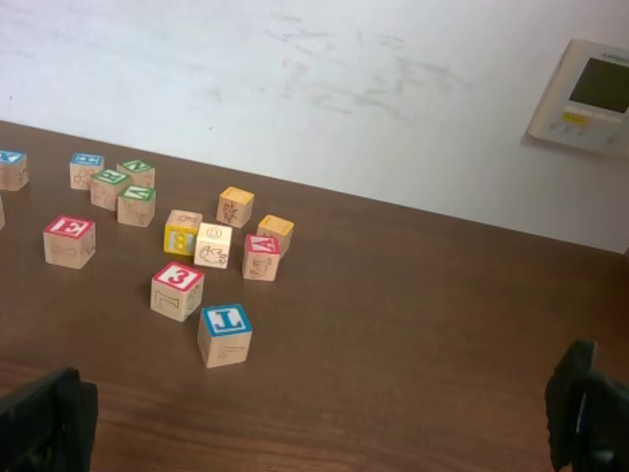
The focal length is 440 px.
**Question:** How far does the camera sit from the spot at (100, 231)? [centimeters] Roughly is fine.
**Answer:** 41 centimeters

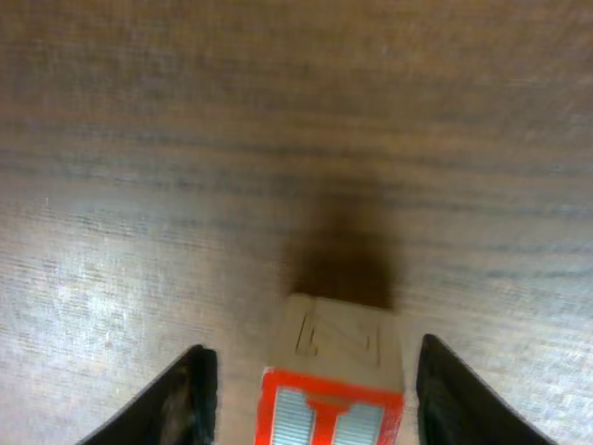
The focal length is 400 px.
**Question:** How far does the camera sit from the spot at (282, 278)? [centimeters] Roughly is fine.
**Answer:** 11 centimeters

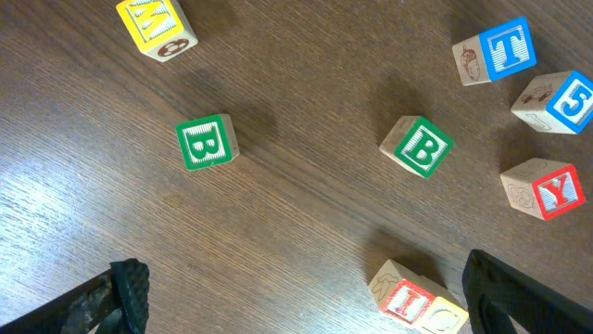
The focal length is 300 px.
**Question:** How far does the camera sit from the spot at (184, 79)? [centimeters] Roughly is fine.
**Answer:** 21 centimeters

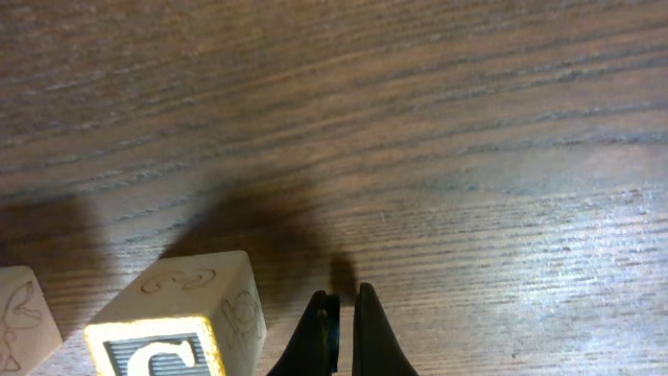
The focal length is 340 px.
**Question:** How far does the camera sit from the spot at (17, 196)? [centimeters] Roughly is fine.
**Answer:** 10 centimeters

